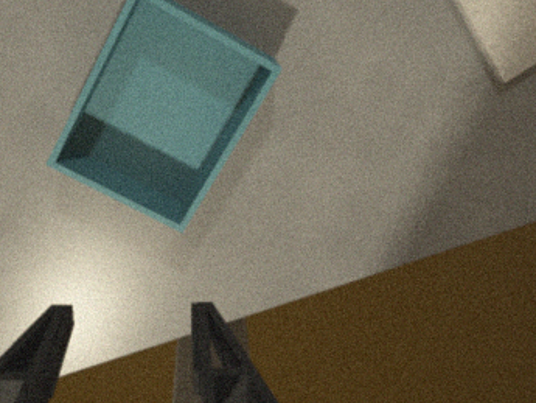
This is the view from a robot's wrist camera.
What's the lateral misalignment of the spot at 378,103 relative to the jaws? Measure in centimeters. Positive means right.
+10.9
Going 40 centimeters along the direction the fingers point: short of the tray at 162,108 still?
no
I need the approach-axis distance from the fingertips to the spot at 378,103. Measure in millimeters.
160
